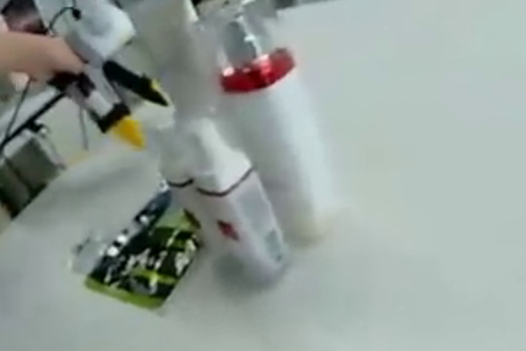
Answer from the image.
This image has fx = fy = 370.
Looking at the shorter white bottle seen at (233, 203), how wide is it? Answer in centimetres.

About 4.2 centimetres.

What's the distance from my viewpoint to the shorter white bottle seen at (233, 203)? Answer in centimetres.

About 20.4 centimetres.

